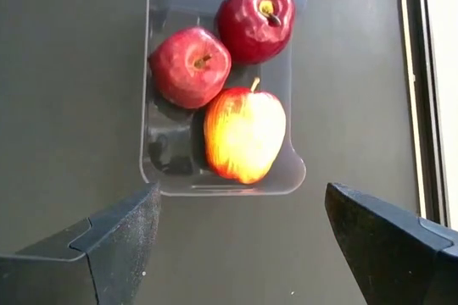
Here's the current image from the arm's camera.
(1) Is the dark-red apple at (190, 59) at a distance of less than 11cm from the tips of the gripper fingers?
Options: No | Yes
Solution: No
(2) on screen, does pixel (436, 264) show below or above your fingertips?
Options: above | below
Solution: below
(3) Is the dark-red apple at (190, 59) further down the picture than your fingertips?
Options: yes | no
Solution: no
